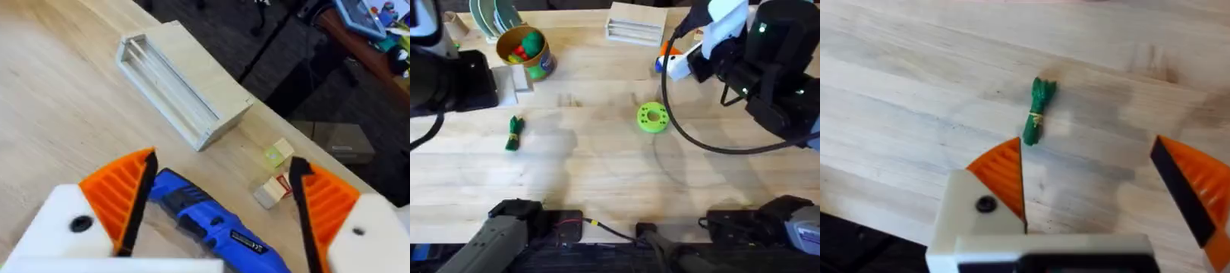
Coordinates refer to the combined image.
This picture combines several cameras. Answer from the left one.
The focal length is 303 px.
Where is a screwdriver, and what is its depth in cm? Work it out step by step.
Pixel: (222, 228)
Edge pixels: (213, 253), (240, 220)
Apparent size = √((240 − 213)² + (253 − 220)²) = 43 px
Actual size ≈ 4.9 cm
Distance from the camera = focal length × actual size / apparent size = 303 × 4.9 / 43 = 34.5 cm
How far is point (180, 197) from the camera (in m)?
0.348
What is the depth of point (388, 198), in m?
2.123
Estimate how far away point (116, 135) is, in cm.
38.9
